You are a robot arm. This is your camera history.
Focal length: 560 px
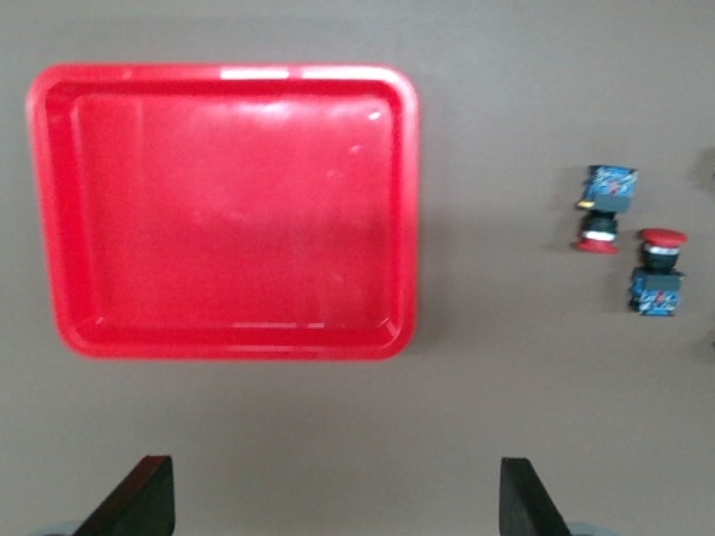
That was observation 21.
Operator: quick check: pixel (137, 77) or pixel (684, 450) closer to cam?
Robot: Pixel (137, 77).
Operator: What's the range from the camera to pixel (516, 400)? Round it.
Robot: Approx. 56 centimeters.
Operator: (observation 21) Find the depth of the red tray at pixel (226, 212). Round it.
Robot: Approx. 52 centimeters.
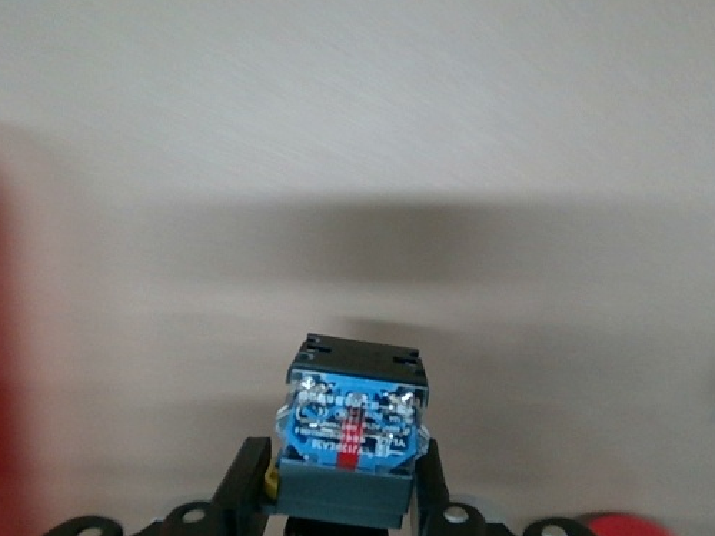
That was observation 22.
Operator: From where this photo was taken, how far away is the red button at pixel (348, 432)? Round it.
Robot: Approx. 13 centimeters.
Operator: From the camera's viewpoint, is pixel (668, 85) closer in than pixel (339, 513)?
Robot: No.
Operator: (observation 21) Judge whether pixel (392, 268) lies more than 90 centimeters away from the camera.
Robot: No.
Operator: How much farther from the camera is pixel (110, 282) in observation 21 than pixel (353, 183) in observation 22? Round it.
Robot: 35 centimeters.
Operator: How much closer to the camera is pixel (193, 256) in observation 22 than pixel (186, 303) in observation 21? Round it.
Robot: 34 centimeters.
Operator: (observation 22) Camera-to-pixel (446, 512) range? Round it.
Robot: Approx. 12 centimeters.
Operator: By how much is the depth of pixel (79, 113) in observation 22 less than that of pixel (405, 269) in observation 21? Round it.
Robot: 30 centimeters.
